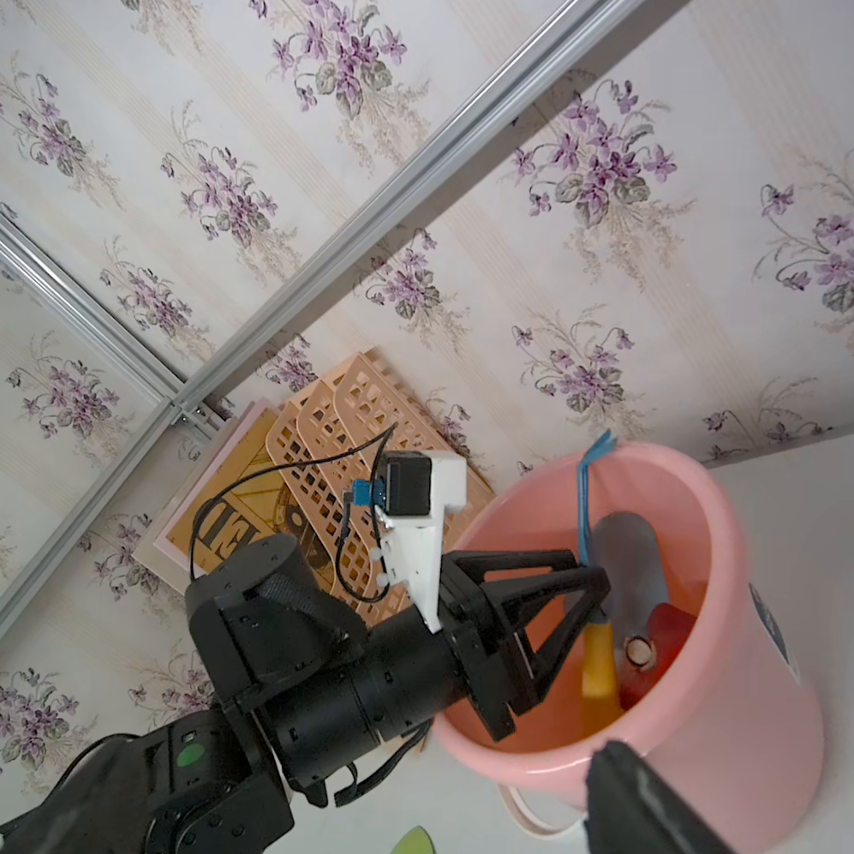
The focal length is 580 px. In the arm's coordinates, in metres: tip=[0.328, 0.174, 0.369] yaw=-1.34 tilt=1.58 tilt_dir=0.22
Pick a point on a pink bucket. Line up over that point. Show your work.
Pink bucket: at (726, 725)
Where the gripper would land: below the image
Gap right in the image ≈ 0.025 m
Gap up in the image ≈ 0.141 m
Image right, in the arm's axes = (cos(yaw), sin(yaw)) = (cos(-1.34), sin(-1.34)) = (0.229, -0.973)
Image up, in the arm's axes = (-sin(yaw), cos(yaw)) = (0.973, 0.229)
Move = gap right * image right + gap up * image up = 0.025 * (0.229, -0.973) + 0.141 * (0.973, 0.229) = (0.143, 0.008) m
Target = tip + move = (0.328, 0.174) + (0.143, 0.008) = (0.471, 0.182) m
Length of the move = sqrt(0.143^2 + 0.008^2) = 0.143 m
Lined up before moving (within 0.02 m)? 0.143 >= 0.02, so no
